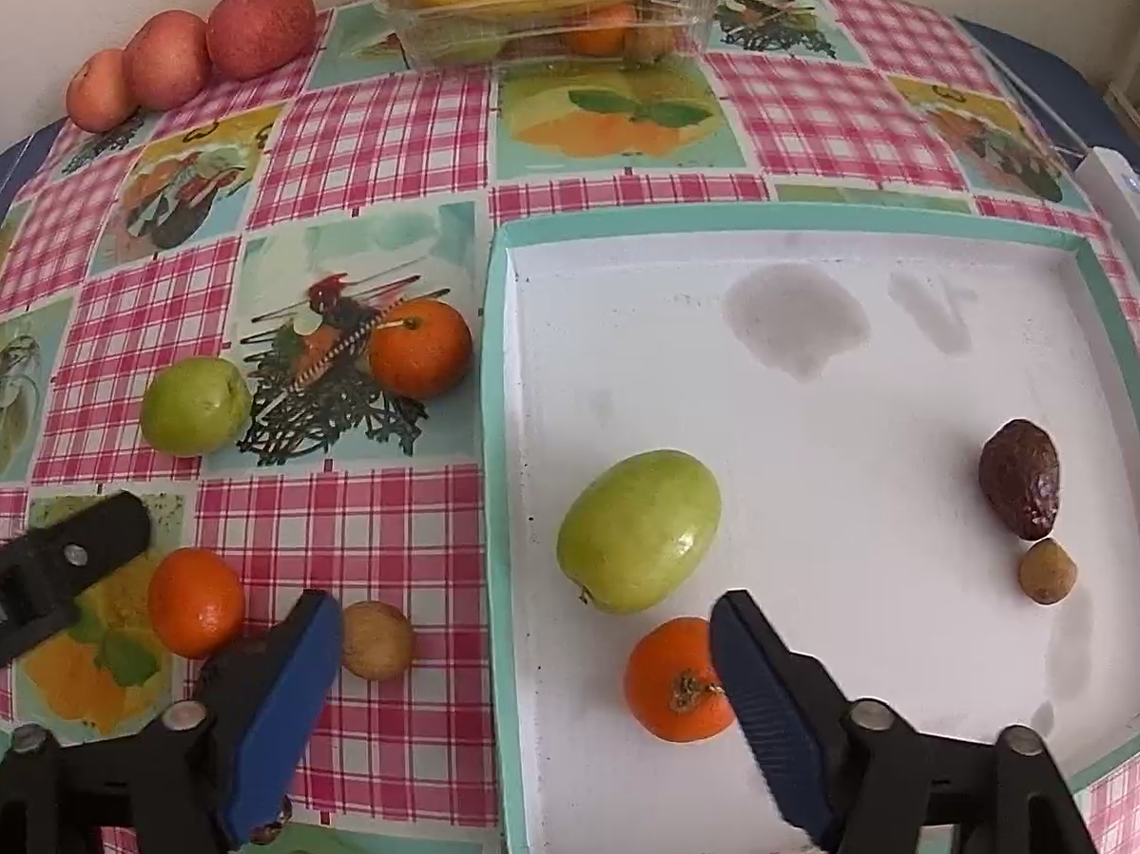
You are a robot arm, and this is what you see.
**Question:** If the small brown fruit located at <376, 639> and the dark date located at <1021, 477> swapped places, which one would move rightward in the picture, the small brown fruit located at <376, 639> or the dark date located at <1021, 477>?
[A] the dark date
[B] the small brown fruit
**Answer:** [B]

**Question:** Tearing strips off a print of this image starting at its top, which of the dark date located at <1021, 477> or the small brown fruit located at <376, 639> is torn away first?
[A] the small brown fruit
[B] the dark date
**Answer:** [B]

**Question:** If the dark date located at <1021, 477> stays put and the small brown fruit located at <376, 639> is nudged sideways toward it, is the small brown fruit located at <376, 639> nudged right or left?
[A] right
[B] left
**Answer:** [A]

